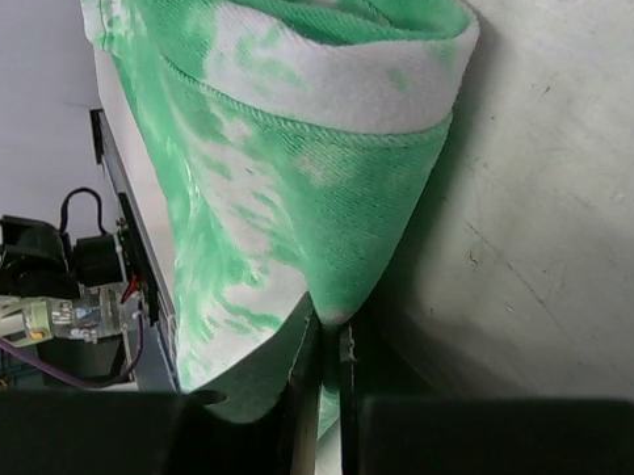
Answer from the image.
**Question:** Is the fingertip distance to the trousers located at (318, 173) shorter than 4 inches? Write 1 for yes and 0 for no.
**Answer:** 1

